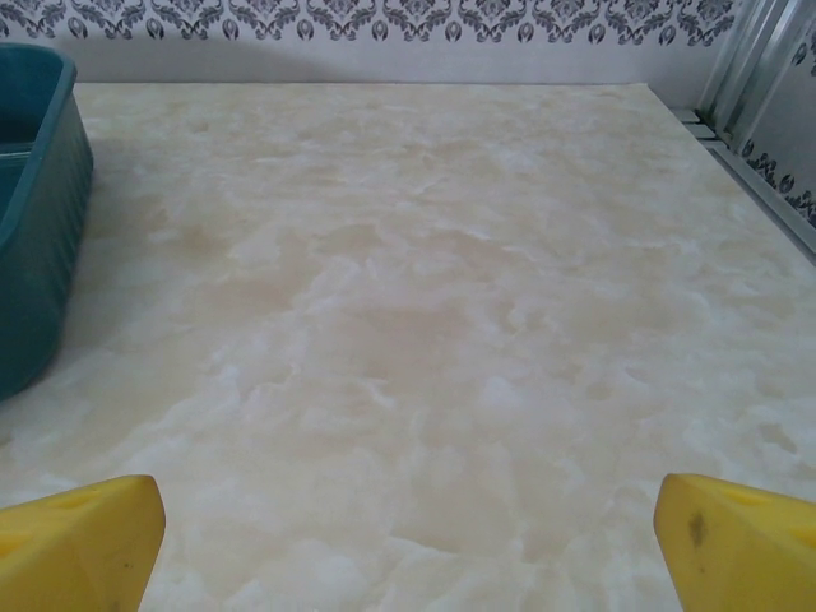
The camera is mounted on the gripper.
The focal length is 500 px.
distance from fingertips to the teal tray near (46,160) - 8.5 inches
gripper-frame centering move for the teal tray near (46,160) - 6.0 inches left, 1.5 inches up
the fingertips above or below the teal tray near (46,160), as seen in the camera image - below
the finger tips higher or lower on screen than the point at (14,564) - higher
